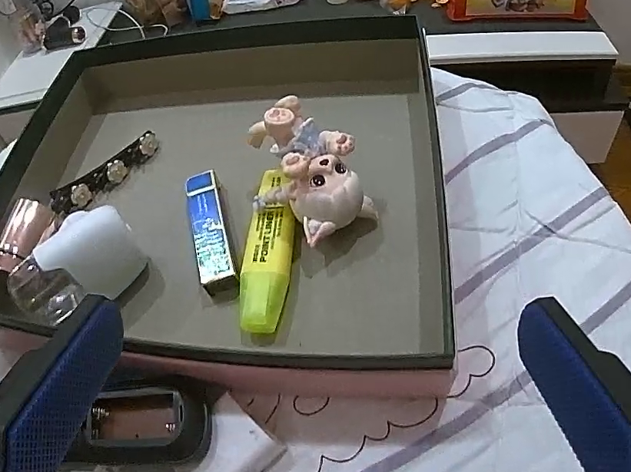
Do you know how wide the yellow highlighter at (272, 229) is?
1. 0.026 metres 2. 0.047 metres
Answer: 1
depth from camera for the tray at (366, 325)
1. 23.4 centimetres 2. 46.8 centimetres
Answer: 1
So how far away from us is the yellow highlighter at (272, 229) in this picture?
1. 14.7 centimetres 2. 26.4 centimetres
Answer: 2
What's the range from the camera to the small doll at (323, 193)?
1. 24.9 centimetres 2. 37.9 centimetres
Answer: 1
